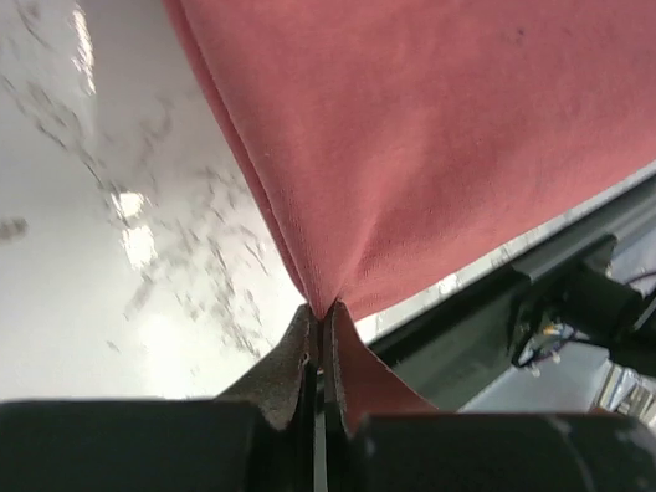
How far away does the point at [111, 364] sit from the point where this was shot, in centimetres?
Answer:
That's 19.6 cm.
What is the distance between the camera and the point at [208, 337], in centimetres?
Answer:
The camera is 22.5 cm from the point at [208, 337].
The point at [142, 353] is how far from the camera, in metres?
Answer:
Depth: 0.204 m.
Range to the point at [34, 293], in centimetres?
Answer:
The depth is 16.5 cm.
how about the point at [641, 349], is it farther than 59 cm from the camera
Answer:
no
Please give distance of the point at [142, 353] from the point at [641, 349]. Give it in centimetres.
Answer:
41.5 cm or so.
